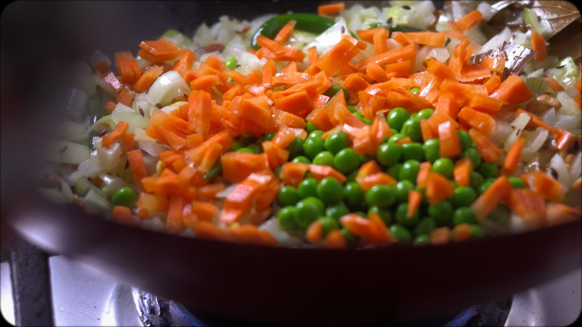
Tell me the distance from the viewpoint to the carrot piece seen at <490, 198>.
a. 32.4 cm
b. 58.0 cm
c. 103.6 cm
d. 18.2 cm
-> d
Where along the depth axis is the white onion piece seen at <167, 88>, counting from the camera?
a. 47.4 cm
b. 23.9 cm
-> b
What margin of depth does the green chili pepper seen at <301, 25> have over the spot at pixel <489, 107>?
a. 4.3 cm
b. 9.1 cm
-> b
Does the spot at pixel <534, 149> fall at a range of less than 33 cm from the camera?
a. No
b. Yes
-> b
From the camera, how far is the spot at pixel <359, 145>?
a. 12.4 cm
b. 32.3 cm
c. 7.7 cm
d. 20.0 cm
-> d
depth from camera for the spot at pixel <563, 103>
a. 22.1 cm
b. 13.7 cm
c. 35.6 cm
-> a
